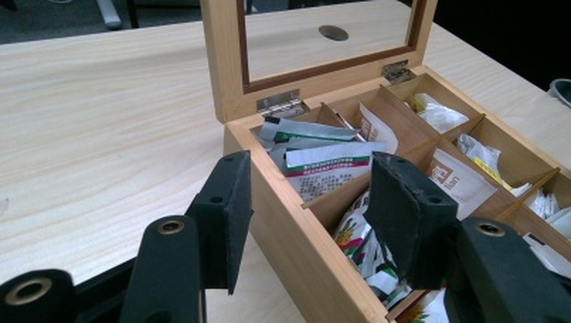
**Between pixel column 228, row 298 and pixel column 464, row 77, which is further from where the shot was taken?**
Pixel column 464, row 77

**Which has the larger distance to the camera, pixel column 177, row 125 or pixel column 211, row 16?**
Pixel column 177, row 125

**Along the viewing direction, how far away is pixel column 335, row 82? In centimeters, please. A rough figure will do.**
Approximately 26 cm

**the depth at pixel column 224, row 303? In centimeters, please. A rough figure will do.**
Approximately 21 cm

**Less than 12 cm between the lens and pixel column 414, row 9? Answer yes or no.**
No

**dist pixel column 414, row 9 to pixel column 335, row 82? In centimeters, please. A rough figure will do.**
Approximately 11 cm

